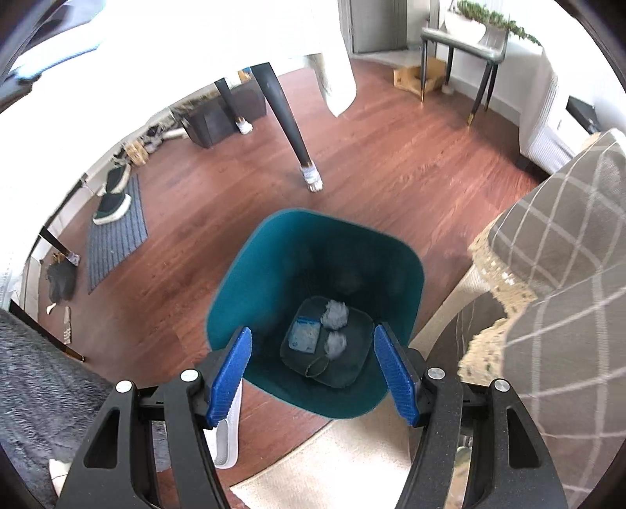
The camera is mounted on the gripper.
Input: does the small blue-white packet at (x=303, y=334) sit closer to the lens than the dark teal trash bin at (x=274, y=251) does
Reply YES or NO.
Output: NO
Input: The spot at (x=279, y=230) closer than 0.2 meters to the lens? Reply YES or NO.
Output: NO
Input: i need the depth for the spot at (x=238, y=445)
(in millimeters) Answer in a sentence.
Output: The distance from the camera to the spot at (x=238, y=445) is 413 millimeters.
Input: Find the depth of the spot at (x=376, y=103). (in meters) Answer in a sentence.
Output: The camera sees the spot at (x=376, y=103) at a depth of 0.976 meters.
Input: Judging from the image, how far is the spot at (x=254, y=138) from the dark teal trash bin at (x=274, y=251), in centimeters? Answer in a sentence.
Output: Measured in 3D, the distance from the spot at (x=254, y=138) to the dark teal trash bin at (x=274, y=251) is 78.4 centimeters.
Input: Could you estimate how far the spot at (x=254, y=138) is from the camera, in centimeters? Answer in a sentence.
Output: The spot at (x=254, y=138) lies at roughly 91.6 centimeters from the camera.
